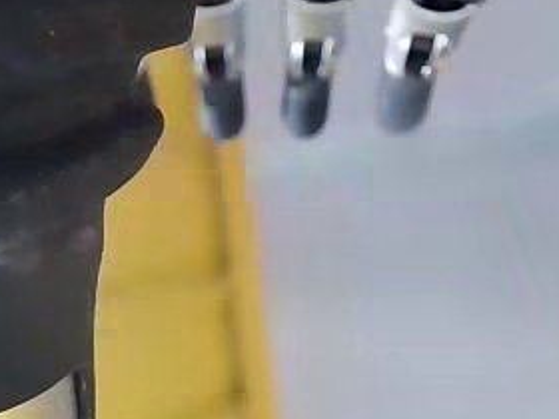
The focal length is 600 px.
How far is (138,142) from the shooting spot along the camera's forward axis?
0.078 metres

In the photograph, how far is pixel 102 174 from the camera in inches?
2.92

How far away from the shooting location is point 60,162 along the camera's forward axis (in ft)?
0.232

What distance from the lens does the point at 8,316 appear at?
0.330 feet

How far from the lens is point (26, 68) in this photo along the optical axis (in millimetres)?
62

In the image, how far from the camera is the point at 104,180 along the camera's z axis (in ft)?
0.246

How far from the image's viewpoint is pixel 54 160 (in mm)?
70
